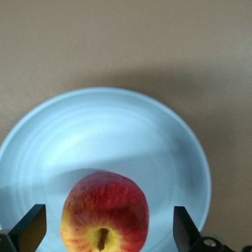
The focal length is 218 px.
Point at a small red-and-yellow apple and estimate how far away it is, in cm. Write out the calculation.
Location: (105, 225)
Opposite edges: (62, 214), (148, 225)
Span in pixels = √((148 - 62)² + (225 - 214)²) = 87 px
Physical span ≈ 6.8 cm
Depth = focal length × physical span / span in pixels = 218 × 6.8 / 87 = 17.0 cm
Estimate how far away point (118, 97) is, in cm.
18.8
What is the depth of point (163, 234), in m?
0.225
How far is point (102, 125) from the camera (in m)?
0.202
